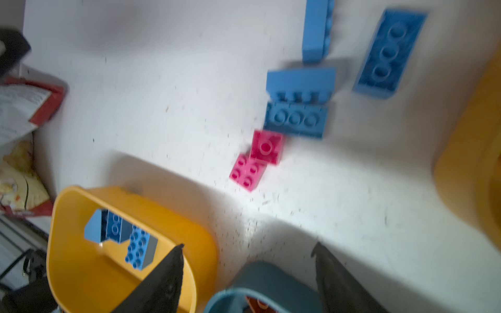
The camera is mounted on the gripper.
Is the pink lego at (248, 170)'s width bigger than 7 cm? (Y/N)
N
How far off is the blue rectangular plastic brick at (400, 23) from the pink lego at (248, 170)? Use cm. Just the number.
18.6
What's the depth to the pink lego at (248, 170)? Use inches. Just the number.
7.8
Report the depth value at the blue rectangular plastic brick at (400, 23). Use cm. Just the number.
15.0
